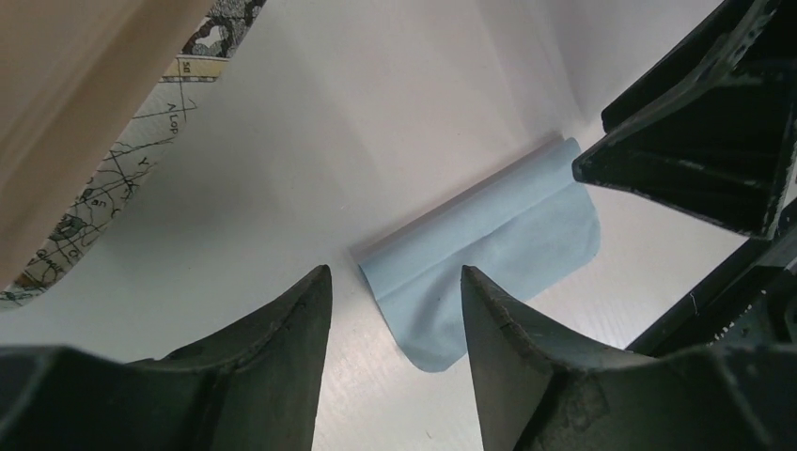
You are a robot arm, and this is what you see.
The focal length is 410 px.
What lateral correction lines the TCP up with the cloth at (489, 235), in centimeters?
Approximately 4.7 cm right.
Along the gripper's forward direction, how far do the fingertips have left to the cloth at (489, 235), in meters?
Approximately 0.049 m.
